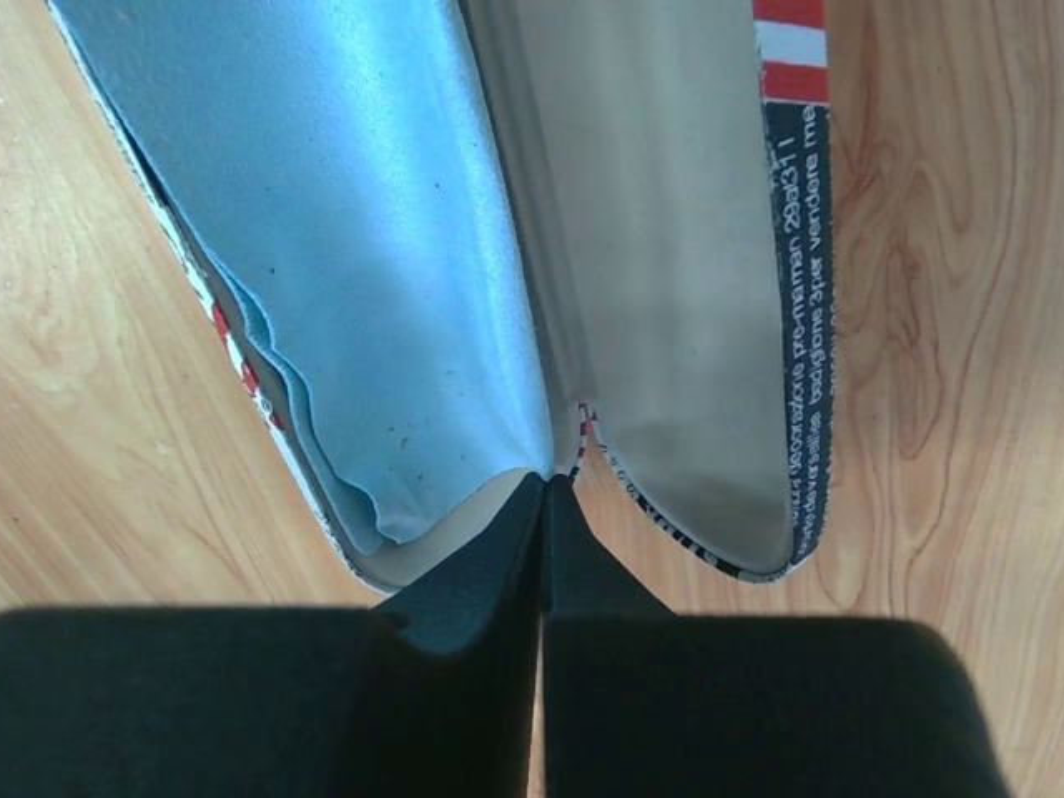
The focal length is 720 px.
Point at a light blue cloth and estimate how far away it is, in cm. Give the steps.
Position in the image: (298, 103)
Opposite edges: (225, 277), (491, 138)
Size in pixels = sqrt((491 - 225)^2 + (277 - 138)^2) = 300 px
Actual size ≈ 5.0 cm
Depth = focal length * actual size / size in pixels = 720 * 5.0 / 300 = 12.0 cm
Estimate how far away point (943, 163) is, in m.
0.132
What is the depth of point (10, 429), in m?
0.192
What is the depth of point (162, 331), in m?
0.171
